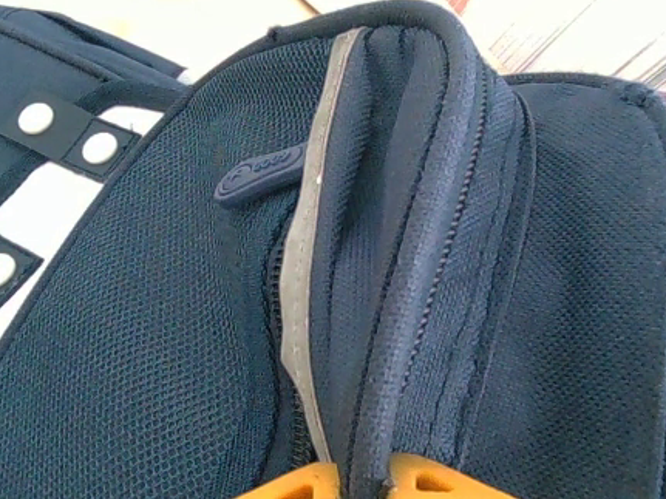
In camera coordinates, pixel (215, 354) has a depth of 0.132 m.
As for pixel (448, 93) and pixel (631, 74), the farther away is pixel (631, 74).
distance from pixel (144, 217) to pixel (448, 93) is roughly 0.084 m
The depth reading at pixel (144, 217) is 0.149 m.
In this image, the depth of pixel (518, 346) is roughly 0.111 m.
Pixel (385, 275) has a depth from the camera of 0.090 m.
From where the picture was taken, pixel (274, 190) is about 0.136 m away.
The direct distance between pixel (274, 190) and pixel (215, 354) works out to 0.038 m.
